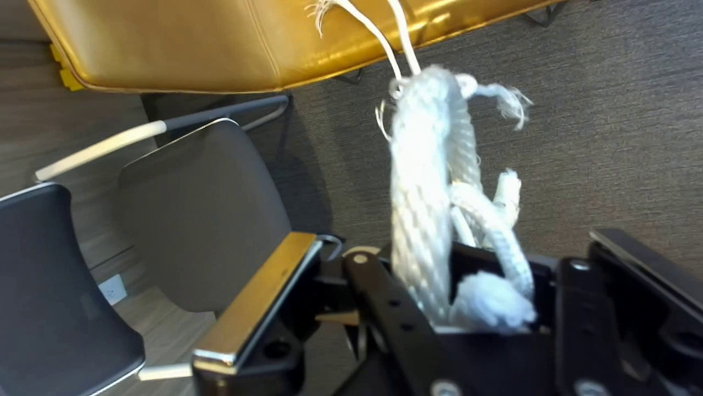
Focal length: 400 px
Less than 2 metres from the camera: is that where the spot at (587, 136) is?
yes
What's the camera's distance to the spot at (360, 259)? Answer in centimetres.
12.3 centimetres
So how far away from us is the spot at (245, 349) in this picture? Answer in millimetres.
87 millimetres
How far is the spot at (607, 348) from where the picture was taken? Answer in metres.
0.080 metres
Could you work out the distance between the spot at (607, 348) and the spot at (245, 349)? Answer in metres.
0.074 metres
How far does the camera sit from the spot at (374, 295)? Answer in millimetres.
102 millimetres
